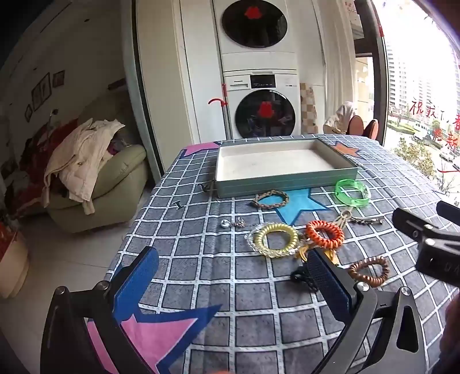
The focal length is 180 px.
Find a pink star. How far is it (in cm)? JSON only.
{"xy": [194, 148], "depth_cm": 59.8}
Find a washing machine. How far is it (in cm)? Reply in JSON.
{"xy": [264, 100], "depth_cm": 121.6}
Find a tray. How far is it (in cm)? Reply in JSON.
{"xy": [259, 167], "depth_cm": 40.5}
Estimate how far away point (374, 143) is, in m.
0.51
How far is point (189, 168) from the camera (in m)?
0.46
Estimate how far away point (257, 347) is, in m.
0.12
